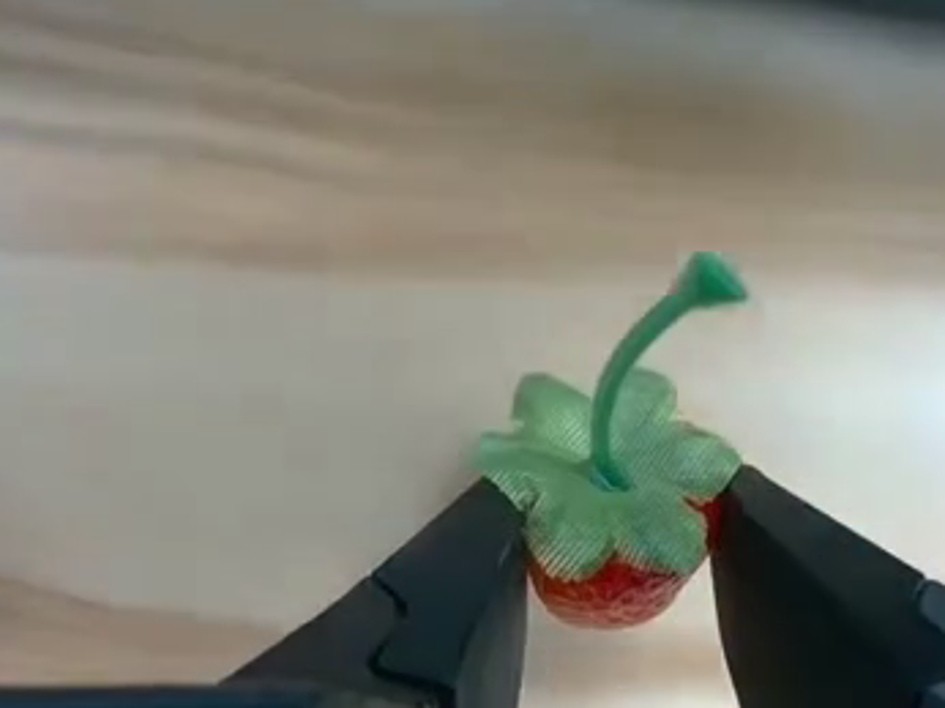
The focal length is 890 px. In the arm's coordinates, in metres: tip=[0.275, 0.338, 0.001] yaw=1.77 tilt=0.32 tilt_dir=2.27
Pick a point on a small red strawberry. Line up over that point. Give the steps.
Small red strawberry: at (613, 550)
Going straight down, the gripper lands at: (635, 514)
Error right in the picture ≈ -0.005 m
Error up in the picture ≈ -0.001 m
Picture right, in the arm's axes = (cos(yaw), sin(yaw)) = (cos(1.77), sin(1.77)) = (-0.198, 0.980)
Picture up, in the arm's axes = (-sin(yaw), cos(yaw)) = (-0.980, -0.198)
Move = error right * picture right + error up * picture up = -0.005 * (-0.198, 0.980) + (-0.001) * (-0.980, -0.198) = (0.002, -0.005) m
Goal = tip + move = (0.275, 0.338) + (0.002, -0.005) = (0.277, 0.333) m
Length of the move = sqrt(0.002^2 + (-0.005)^2) = 0.005 m
Lined up before moving (within 0.02 m)? 0.005 < 0.02, so yes
